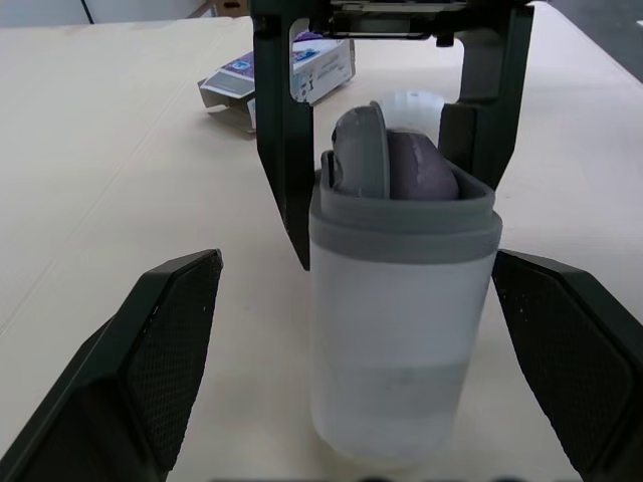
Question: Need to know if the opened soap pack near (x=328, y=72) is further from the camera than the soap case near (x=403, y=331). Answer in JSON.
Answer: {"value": true}

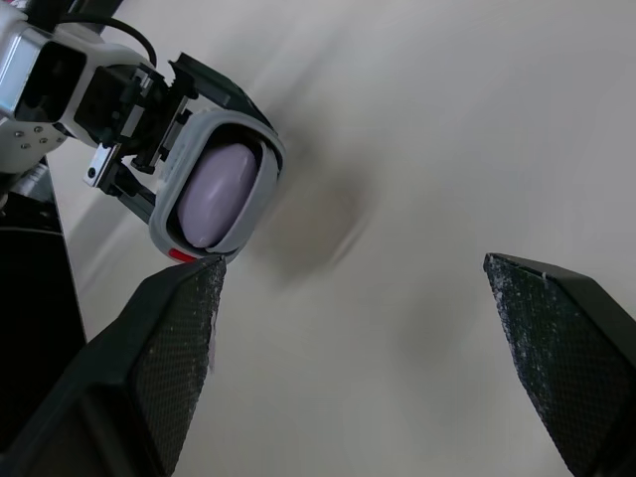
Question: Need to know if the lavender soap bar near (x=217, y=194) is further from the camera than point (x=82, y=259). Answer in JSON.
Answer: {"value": false}

